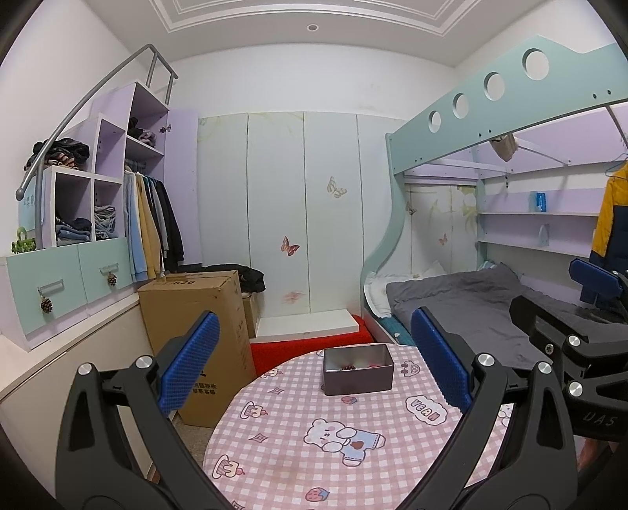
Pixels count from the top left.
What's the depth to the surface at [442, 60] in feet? 5.4
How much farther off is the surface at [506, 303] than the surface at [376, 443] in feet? 2.5
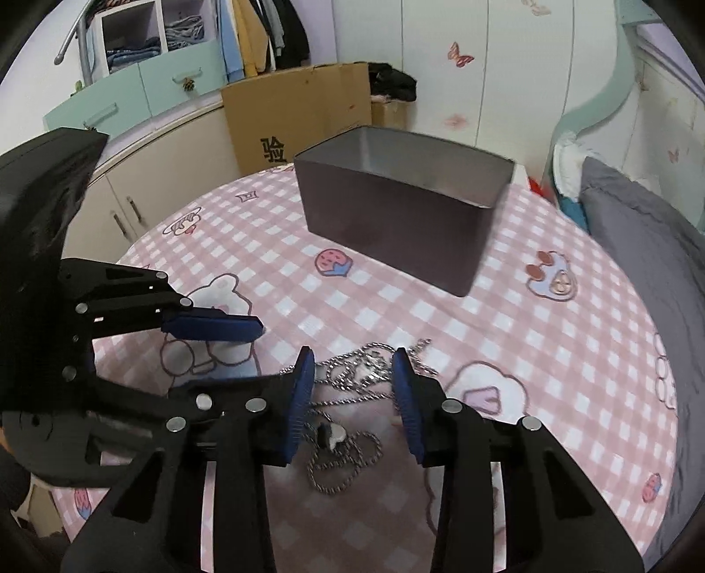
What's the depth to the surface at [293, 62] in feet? 3.1
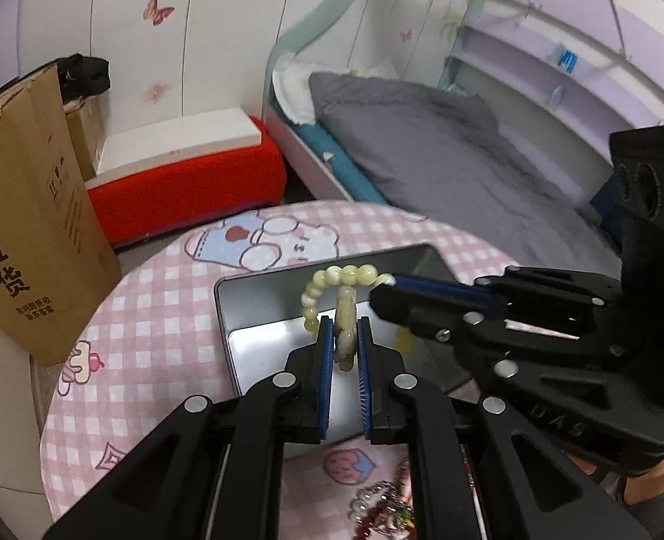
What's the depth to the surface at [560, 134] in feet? 3.3
